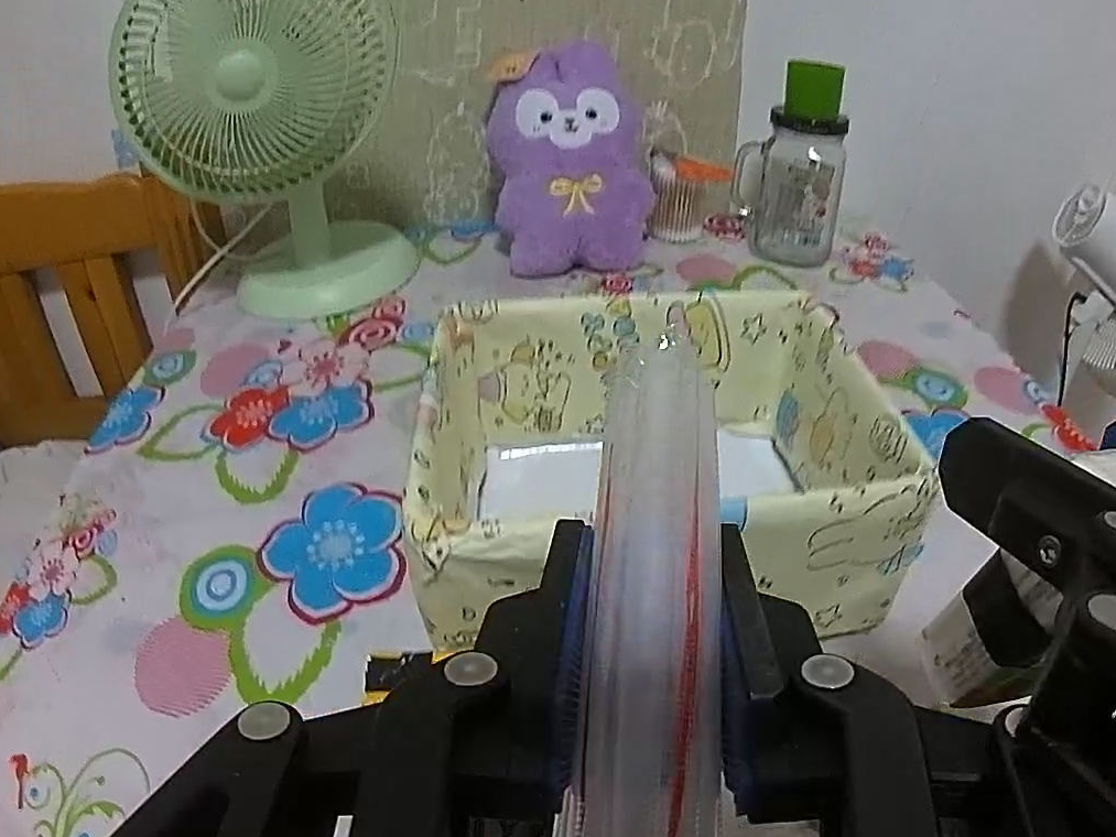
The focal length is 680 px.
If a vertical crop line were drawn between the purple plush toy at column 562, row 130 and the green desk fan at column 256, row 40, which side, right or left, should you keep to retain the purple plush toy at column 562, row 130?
Right
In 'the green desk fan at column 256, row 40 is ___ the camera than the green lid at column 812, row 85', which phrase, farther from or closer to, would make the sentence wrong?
Farther from
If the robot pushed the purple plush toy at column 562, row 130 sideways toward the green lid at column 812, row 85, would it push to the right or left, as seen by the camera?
Right
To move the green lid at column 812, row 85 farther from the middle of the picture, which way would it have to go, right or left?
Right
